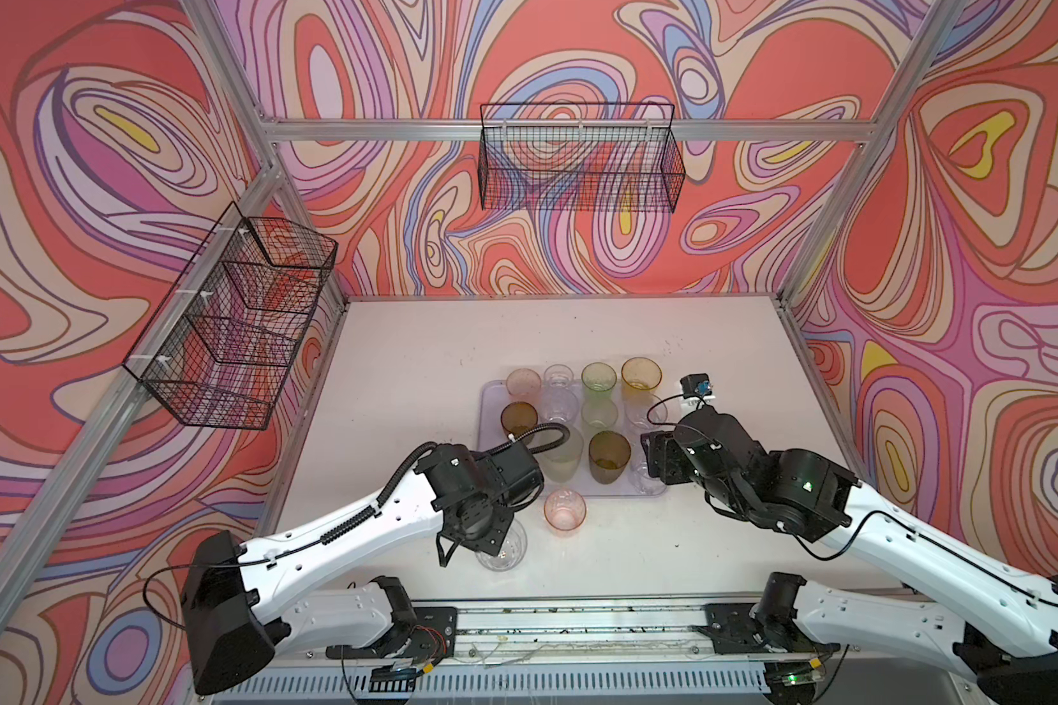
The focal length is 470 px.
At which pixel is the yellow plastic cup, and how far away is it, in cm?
(640, 378), 102.4 cm
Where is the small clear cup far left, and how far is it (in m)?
(558, 378), 1.046 m
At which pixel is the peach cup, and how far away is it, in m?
(524, 384), 0.992 m
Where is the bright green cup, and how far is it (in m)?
(598, 378), 1.031 m
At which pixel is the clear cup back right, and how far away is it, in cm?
(639, 402), 99.2 cm
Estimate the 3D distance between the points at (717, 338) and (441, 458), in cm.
84.0
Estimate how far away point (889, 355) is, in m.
0.901
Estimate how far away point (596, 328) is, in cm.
116.8
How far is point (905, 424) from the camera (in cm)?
86.8
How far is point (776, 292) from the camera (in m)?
1.268
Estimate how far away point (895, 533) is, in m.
0.445
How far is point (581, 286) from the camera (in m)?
1.259
